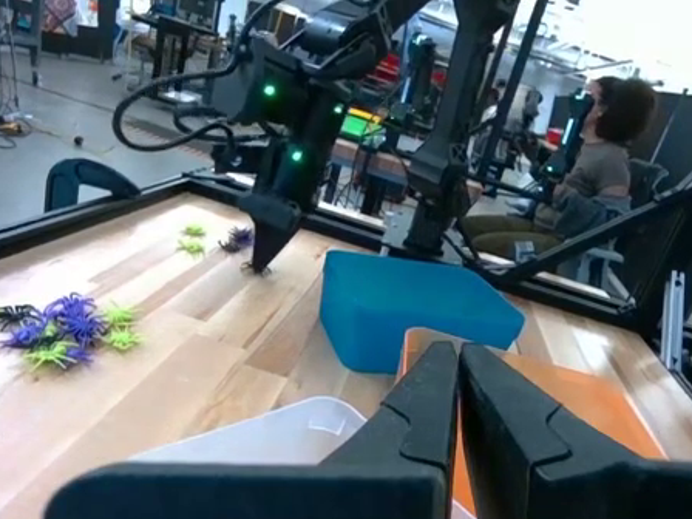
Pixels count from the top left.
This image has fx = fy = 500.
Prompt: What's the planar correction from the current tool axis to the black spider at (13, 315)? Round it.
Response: It's 31 cm to the left and 10 cm down.

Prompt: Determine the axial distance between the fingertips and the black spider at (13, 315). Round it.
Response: I'd say 24 cm.

